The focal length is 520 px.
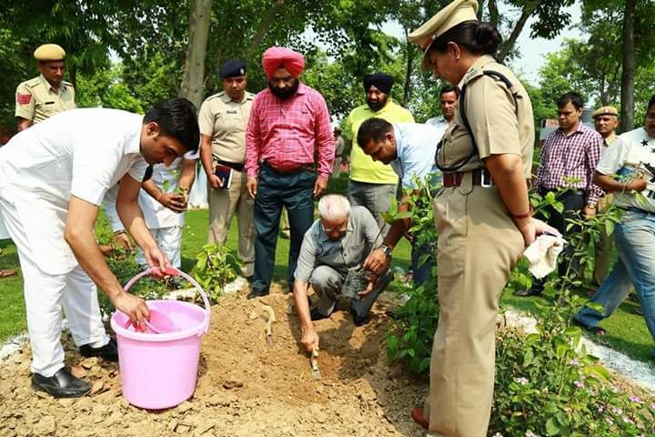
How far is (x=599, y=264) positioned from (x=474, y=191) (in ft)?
14.1

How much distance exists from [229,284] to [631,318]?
3791 millimetres

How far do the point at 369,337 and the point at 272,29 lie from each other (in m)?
13.4

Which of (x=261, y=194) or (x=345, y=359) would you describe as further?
(x=261, y=194)

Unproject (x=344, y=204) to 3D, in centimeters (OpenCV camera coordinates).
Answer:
(11, -9, 347)

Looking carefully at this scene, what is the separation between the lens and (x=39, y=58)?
16.7 feet

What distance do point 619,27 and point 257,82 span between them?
1074 cm

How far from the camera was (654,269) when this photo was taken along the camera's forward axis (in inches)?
139

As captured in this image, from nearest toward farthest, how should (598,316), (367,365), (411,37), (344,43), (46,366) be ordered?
(411,37)
(46,366)
(367,365)
(598,316)
(344,43)

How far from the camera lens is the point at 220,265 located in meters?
4.34

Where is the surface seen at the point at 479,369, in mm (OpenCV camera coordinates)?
(645, 638, 2189)

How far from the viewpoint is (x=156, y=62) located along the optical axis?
76.3ft

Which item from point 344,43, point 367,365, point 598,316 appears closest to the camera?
point 367,365

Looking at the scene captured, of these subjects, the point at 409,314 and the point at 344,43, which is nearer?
the point at 409,314

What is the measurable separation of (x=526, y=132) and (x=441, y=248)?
600 millimetres

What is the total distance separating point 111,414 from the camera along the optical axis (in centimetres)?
266

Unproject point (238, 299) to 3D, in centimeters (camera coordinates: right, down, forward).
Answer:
(-75, 68, 437)

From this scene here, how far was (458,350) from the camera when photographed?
7.26 ft

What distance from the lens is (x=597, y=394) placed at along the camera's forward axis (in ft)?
8.47

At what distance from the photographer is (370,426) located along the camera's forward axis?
271 cm

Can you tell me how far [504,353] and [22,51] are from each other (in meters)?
19.2

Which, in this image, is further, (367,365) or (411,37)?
(367,365)

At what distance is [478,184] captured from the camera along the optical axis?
2.16 meters
